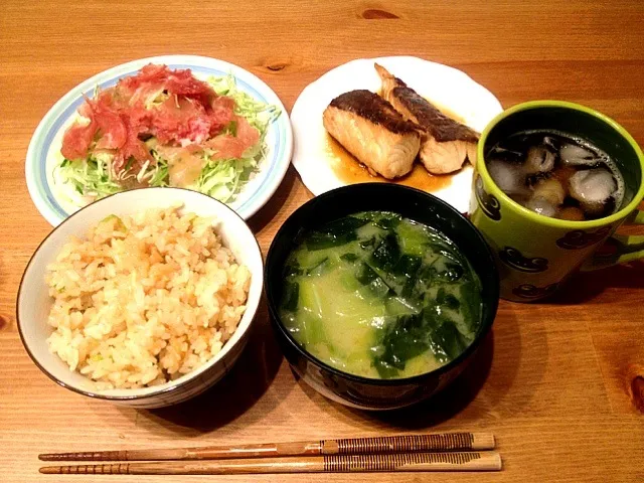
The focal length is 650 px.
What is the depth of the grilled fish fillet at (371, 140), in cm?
44.0
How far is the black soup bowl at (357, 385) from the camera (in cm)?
32.3
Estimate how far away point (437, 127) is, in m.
0.440
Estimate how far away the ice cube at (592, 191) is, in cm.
34.6
